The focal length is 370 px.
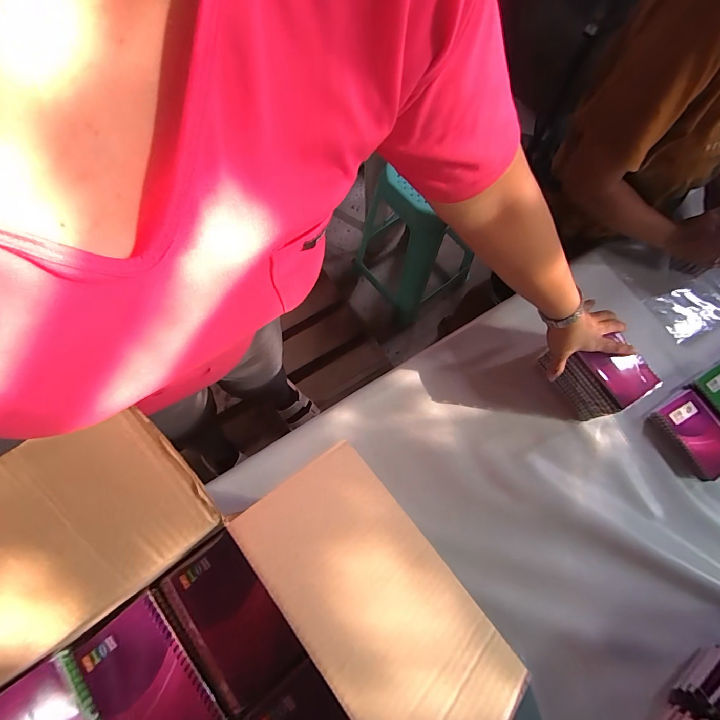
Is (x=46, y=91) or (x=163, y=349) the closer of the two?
(x=46, y=91)

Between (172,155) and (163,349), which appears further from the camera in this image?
(163,349)

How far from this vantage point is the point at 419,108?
241 mm

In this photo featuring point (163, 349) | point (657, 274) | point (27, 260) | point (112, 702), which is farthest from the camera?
point (657, 274)

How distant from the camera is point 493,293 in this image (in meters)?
1.144

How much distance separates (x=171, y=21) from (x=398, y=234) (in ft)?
5.138

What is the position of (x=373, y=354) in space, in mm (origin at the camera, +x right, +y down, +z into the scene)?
(51, -22, 1370)

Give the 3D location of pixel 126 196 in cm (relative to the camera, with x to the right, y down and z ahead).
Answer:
(-11.7, -8.2, 18.5)

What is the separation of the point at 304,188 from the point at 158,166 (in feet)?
0.288

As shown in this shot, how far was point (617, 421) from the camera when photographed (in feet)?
2.116

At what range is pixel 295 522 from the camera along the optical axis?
337 mm

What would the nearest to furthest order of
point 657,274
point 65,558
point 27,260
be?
point 27,260 → point 65,558 → point 657,274

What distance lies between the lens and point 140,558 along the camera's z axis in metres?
0.298

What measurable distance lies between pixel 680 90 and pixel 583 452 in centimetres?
53.1

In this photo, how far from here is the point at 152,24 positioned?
0.494ft

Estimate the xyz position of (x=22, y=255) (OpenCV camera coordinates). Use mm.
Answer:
(-147, -46, 160)

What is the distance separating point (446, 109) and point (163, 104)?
17.6cm

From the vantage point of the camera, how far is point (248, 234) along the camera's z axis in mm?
227

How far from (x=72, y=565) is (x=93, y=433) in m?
0.102

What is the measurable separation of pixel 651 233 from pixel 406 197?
2.017ft

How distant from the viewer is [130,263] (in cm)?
19.5

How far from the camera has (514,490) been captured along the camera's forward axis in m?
0.598

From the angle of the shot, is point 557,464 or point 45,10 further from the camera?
point 557,464
